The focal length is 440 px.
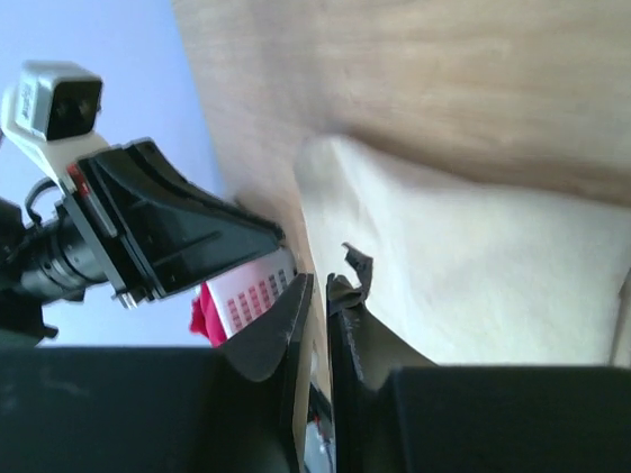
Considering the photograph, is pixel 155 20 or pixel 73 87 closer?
pixel 73 87

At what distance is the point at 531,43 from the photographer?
148 millimetres

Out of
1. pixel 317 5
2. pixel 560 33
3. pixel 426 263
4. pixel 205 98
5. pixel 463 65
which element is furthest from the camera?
pixel 205 98

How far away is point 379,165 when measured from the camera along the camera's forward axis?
24.5 cm

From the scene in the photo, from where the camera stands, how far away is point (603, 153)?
0.14 metres

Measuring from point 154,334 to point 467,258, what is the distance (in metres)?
0.82

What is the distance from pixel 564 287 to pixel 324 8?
0.673 ft

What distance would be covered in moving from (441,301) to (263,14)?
0.26 meters

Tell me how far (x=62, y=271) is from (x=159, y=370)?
1.025ft

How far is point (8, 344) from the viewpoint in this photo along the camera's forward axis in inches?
12.15

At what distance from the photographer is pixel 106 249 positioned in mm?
276

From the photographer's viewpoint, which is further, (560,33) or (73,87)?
(73,87)

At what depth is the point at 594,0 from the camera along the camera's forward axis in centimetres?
12.4

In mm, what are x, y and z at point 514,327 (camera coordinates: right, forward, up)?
(85, 185, -39)

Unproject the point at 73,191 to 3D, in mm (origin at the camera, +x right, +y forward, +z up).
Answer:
(-146, 267, 27)

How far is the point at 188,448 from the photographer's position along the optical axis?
3.5 centimetres

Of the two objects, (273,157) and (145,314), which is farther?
(145,314)

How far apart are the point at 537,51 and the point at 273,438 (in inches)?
5.91

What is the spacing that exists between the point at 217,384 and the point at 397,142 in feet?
0.72

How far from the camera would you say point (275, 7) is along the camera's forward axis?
0.32 meters

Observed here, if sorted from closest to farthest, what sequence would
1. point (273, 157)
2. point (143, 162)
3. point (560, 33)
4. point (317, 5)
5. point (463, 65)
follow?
point (560, 33) → point (463, 65) → point (317, 5) → point (143, 162) → point (273, 157)

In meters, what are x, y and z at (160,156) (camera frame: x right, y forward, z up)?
(-0.109, 0.309, 0.056)

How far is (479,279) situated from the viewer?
19.5 centimetres
